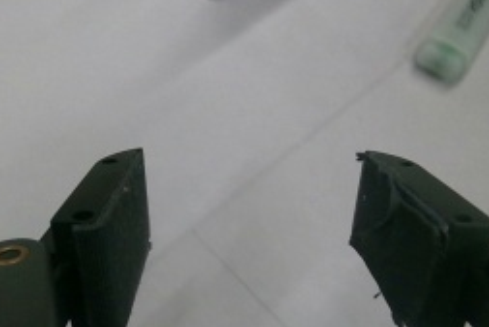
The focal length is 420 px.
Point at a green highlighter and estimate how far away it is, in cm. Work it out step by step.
Position in the image: (451, 47)
Edge pixels: (442, 15), (484, 40)
Size in the image = √((484 − 442)² + (40 − 15)²) = 49 px
Physical size ≈ 2.4 cm
Depth = focal length × physical size ÷ size in the image = 420 × 2.4 ÷ 49 = 20.6 cm
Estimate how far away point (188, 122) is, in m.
0.183
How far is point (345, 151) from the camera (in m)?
0.182
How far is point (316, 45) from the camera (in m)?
0.208
